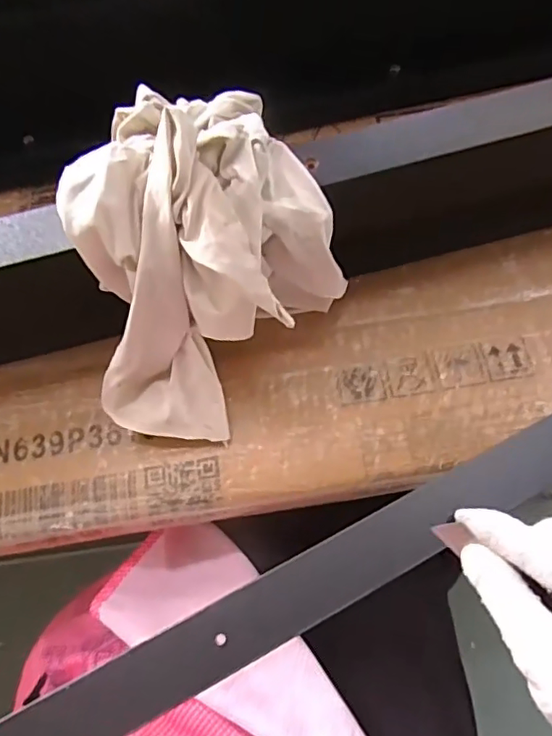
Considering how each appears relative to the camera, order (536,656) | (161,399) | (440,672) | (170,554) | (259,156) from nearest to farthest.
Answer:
(536,656) → (259,156) → (161,399) → (440,672) → (170,554)

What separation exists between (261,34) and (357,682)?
492 mm

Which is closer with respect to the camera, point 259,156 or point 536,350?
point 259,156

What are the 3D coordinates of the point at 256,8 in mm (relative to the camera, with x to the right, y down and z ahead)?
(-15, -279, 441)

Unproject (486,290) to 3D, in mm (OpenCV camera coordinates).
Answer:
(162, -60, 437)

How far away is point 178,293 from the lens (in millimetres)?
345

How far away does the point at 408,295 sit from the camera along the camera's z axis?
17.29 inches

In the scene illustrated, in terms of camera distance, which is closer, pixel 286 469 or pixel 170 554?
pixel 286 469

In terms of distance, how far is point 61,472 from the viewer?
0.404m

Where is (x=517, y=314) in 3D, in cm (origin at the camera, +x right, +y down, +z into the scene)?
(18.2, -4.1, 42.9)

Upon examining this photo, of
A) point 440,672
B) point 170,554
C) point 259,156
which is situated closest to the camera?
point 259,156

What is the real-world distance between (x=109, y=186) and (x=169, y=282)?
62mm

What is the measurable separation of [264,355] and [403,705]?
0.856 ft

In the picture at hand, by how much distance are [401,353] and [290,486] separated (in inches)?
5.03

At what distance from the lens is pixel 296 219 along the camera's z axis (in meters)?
0.334

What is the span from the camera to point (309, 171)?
344mm

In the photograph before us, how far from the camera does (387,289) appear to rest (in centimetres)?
44.1

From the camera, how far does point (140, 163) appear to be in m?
0.319

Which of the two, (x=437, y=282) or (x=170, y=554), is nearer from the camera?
(x=437, y=282)

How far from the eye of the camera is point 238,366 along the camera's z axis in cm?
42.3

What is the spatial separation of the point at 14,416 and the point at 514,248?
15.88 inches

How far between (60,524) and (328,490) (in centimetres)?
18.6

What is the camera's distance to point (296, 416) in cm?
40.8
